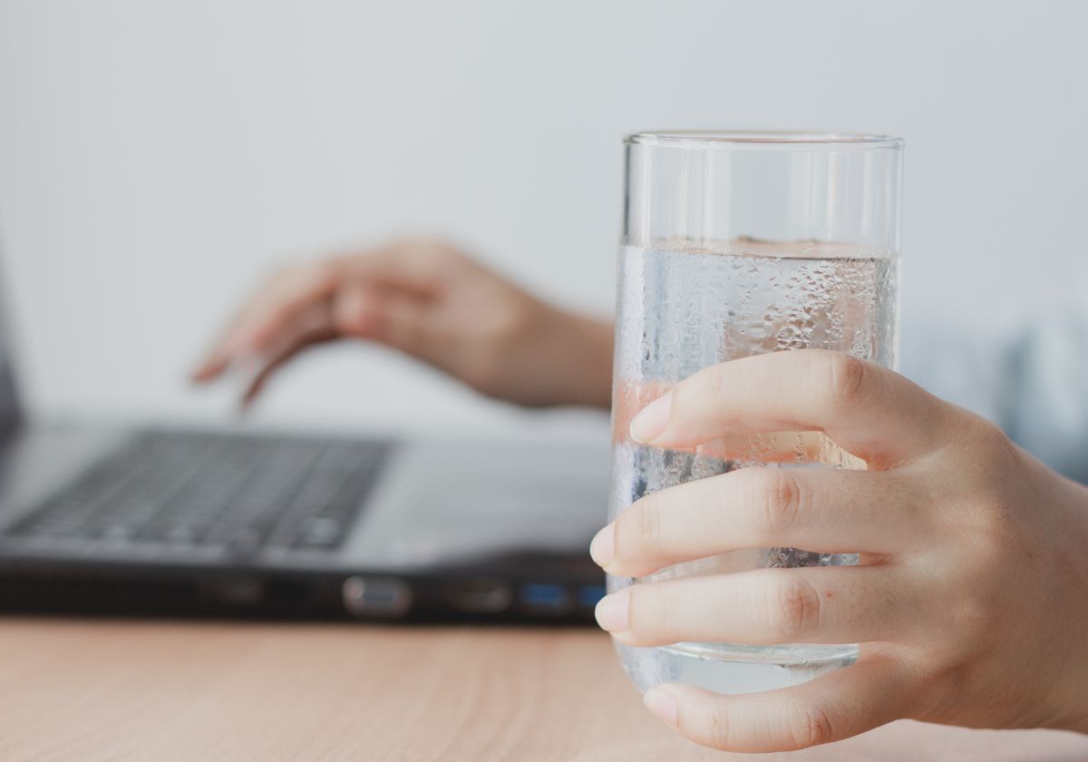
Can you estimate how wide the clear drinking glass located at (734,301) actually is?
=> Approx. 70 millimeters.
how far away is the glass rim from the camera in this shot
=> Approx. 469 millimeters.
